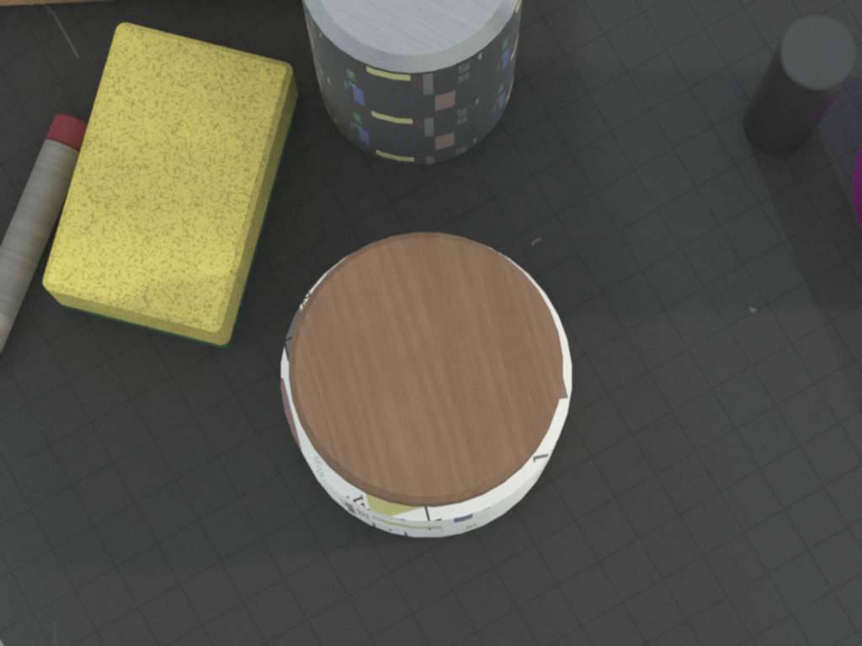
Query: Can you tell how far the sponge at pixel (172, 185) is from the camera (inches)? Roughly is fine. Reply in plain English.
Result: The depth is 29 inches.
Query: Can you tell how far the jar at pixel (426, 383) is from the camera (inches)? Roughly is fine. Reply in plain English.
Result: The depth is 26 inches.
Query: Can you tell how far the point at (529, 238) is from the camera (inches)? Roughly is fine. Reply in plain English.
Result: The depth is 30 inches.
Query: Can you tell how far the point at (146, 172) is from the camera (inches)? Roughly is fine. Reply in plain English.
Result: The depth is 29 inches.
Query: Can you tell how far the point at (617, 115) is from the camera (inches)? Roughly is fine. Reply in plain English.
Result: The depth is 30 inches.
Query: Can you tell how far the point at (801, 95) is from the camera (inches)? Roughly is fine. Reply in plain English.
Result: The depth is 27 inches.
